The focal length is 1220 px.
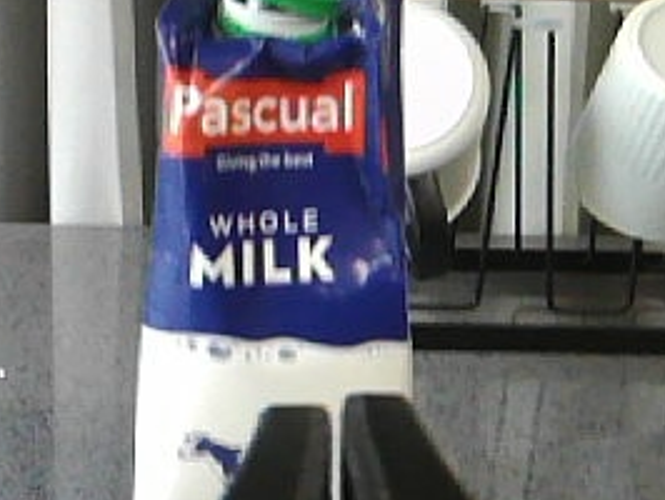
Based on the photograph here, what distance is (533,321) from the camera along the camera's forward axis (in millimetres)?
627

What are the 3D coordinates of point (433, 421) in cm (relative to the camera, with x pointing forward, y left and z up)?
(51.7, -4.2, -7.1)

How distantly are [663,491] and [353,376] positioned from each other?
0.212 metres

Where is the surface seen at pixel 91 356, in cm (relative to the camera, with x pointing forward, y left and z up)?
(57.5, 11.1, -4.9)

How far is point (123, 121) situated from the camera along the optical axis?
0.760 m

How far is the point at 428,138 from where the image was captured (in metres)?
0.517

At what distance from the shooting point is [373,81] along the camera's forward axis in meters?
0.293

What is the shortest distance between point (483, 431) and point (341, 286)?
22.7 centimetres

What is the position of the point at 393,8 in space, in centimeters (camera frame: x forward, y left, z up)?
(31.1, -1.6, 6.2)

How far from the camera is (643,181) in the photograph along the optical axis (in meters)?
0.572

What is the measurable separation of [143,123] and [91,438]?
32.5 cm

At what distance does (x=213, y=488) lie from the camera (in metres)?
0.307

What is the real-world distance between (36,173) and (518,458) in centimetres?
43.6

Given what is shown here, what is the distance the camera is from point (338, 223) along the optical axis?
0.983 ft

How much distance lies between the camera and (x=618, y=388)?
1.822 ft

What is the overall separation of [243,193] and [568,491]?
0.226 meters

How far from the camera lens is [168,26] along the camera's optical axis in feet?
0.946

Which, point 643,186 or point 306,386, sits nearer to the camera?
point 306,386
